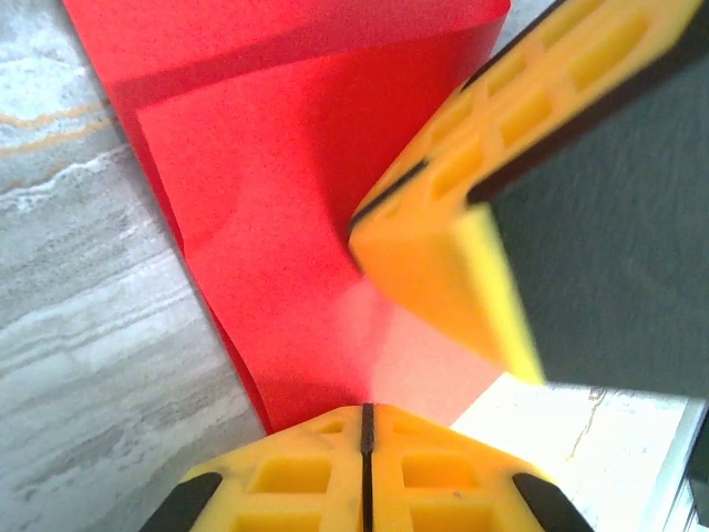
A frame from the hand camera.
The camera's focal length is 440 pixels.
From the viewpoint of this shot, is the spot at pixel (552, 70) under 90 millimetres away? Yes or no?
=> yes
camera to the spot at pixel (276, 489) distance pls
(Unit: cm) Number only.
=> 6.8
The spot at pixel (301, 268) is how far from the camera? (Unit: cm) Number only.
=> 8.3
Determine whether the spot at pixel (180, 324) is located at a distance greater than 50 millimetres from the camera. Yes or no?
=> yes
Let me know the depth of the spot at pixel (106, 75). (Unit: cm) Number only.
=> 6.2
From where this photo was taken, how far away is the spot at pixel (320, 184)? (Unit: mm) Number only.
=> 83
